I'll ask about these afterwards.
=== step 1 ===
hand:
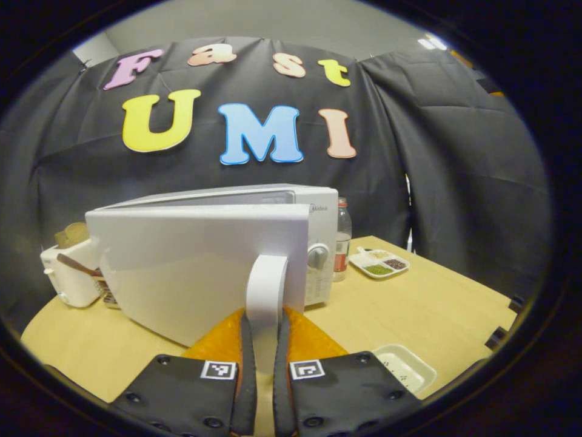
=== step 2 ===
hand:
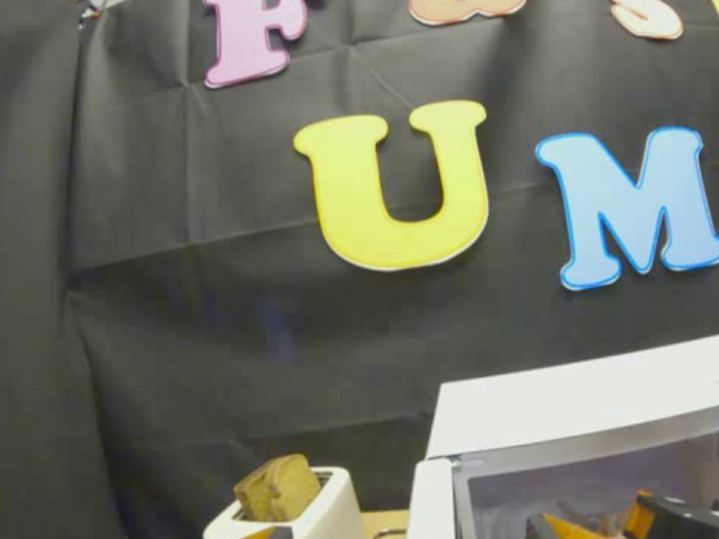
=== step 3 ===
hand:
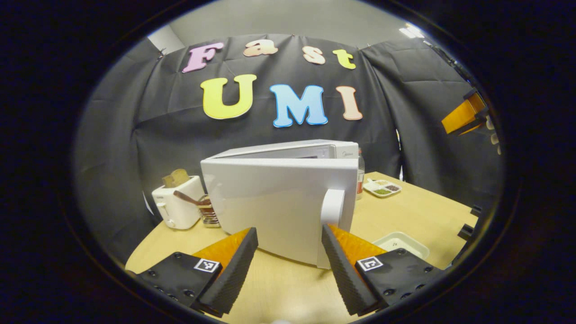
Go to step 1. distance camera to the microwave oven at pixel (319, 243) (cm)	32.8
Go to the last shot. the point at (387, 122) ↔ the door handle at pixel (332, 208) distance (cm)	119.0
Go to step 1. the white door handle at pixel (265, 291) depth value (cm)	10.8
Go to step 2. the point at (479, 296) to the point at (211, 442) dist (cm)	54.6
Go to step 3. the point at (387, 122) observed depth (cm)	93.0
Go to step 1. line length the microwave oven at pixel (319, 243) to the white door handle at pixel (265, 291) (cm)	22.9
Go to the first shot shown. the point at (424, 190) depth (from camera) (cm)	84.5
